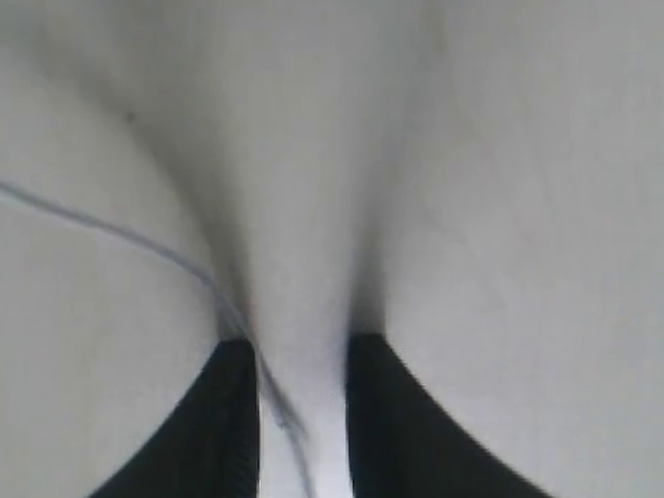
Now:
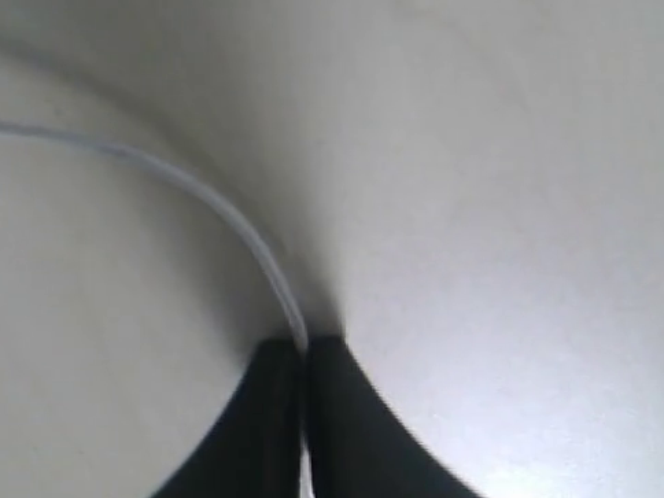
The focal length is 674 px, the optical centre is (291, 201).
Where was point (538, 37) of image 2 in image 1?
[557, 265]
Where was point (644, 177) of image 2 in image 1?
[613, 398]
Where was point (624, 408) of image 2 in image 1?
out of view
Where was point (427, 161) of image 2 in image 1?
[438, 339]
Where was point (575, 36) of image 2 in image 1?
[587, 272]
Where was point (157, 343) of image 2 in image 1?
[143, 439]
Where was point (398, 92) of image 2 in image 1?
[431, 278]
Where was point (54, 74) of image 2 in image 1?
[143, 189]
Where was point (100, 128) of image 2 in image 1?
[166, 242]
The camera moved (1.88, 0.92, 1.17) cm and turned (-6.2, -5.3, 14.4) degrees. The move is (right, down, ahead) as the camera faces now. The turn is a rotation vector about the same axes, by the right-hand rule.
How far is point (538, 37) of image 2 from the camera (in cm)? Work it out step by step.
Match in image 1: (557, 265)
Lens distortion: small
With the camera's turn undone = (557, 265) rotated by (6.2, 5.3, -14.4) degrees = (630, 115)
Disparity in x = 630 − 538 = 92 px
Pixels from centre = 630 − 291 = 339 px
Depth = (focal length × move right − pixels from centre × move ahead) ÷ disparity = (674 × 1.88 − 339 × 1.17) ÷ 92 = (1267.12 − 396.63) ÷ 92 = 870.49 ÷ 92 = 9.5 cm
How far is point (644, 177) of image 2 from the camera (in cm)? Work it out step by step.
Match in image 1: (613, 398)
Lens distortion: small
With the camera's turn undone = (613, 398) rotated by (6.2, 5.3, -14.4) degrees = (717, 234)
Disparity in x = 717 − 644 = 73 px
Pixels from centre = 717 − 291 = 426 px
Depth = (focal length × move right − pixels from centre × move ahead) ÷ disparity = (674 × 1.88 − 426 × 1.17) ÷ 73 = (1267.12 − 498.42) ÷ 73 = 768.7 ÷ 73 = 10.5 cm
